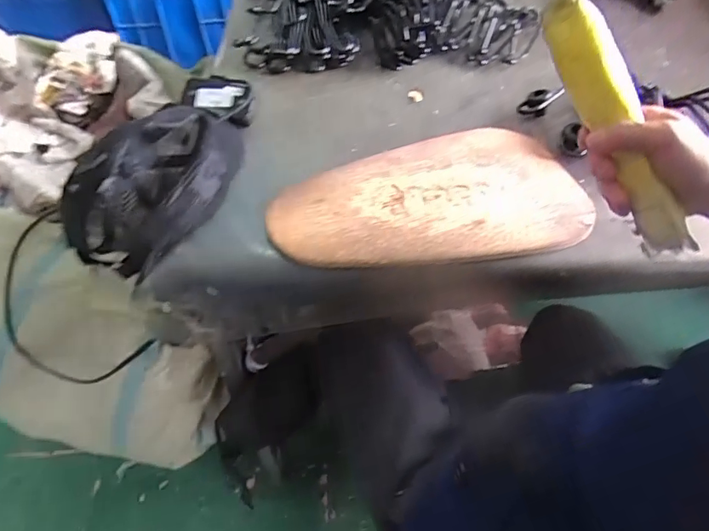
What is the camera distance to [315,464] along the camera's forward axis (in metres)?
1.11

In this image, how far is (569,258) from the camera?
0.54 m

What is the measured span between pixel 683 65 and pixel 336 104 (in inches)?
21.50

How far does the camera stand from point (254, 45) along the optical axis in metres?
0.76

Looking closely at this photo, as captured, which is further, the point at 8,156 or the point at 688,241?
the point at 8,156

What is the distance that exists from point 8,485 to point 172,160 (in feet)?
3.20

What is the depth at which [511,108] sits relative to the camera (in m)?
0.74

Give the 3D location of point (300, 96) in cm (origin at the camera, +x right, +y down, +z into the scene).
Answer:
(-7.9, -24.9, 74.1)

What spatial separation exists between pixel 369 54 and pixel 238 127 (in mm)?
278

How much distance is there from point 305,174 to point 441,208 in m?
0.19

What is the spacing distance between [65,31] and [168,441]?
223.0 cm

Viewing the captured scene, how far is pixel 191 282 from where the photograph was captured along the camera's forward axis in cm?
52.9

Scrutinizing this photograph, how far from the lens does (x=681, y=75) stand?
77.2 cm

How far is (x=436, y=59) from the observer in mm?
798

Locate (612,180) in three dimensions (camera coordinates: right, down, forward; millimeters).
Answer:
(228, -75, 445)

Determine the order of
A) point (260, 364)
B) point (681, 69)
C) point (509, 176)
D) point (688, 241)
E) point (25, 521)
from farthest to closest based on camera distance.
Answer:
point (25, 521), point (681, 69), point (260, 364), point (509, 176), point (688, 241)

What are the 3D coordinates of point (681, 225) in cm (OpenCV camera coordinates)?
(27.9, -3.5, 43.0)

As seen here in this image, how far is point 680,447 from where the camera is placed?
1.175ft

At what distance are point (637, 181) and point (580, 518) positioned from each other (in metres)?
0.28

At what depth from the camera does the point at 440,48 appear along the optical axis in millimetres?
807

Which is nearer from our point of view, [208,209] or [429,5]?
[208,209]

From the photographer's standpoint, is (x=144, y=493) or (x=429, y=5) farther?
(x=144, y=493)

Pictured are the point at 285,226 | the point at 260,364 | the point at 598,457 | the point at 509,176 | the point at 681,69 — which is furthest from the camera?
the point at 681,69
